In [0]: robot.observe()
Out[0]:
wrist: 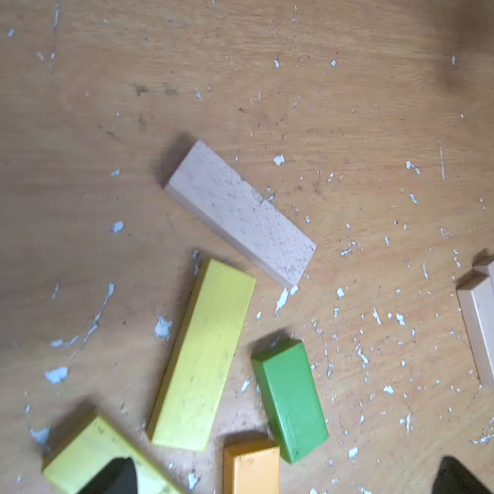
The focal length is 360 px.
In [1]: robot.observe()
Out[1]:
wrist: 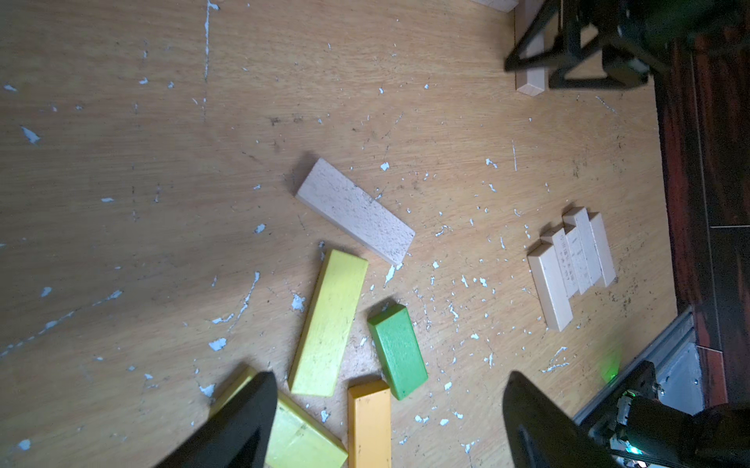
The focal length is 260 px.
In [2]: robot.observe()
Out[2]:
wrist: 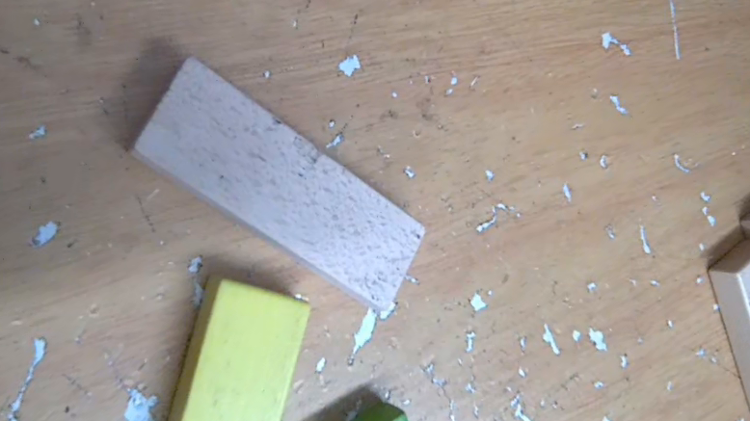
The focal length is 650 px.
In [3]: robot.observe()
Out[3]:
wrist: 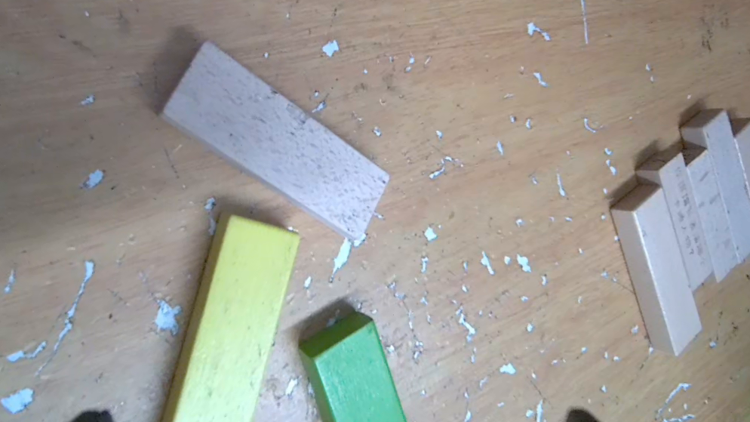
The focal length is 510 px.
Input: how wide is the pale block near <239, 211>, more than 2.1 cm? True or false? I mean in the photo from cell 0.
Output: true
